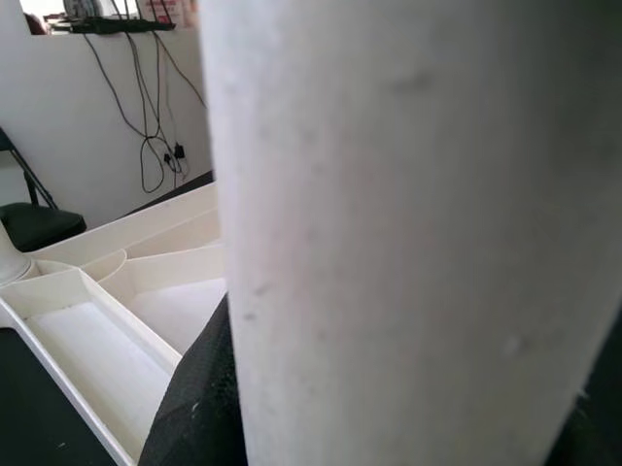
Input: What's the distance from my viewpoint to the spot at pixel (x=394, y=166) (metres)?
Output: It's 0.05 m away.
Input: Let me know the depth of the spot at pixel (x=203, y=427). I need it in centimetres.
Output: 6 cm from the camera.
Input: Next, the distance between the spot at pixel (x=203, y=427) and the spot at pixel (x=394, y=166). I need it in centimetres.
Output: Around 5 cm, point to point.
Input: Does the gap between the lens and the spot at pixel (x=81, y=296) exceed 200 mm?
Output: Yes
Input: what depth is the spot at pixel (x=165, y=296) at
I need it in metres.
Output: About 0.29 m.
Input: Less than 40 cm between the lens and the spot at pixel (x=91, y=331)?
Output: Yes
